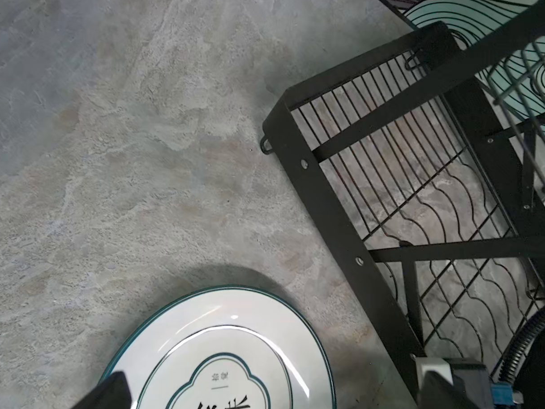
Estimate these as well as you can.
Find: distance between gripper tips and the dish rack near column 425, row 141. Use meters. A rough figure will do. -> The gap from the gripper tips to the dish rack is around 0.41 m.
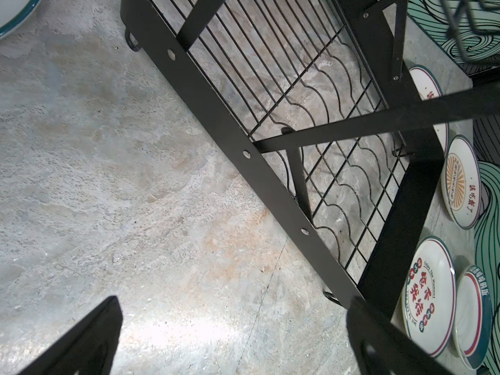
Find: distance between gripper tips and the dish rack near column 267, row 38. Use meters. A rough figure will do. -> The gap from the gripper tips to the dish rack is around 0.28 m.
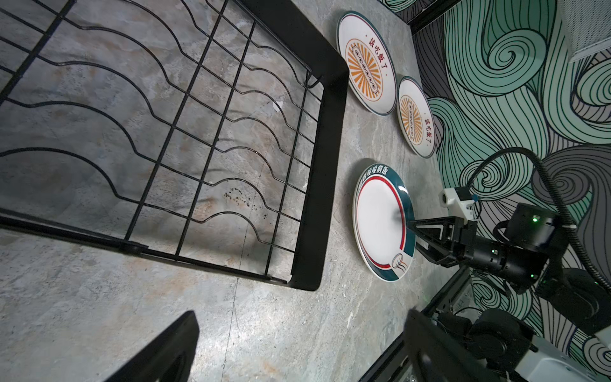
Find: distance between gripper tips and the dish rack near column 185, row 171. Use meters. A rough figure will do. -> The gap from the gripper tips to the dish rack is around 0.18 m.
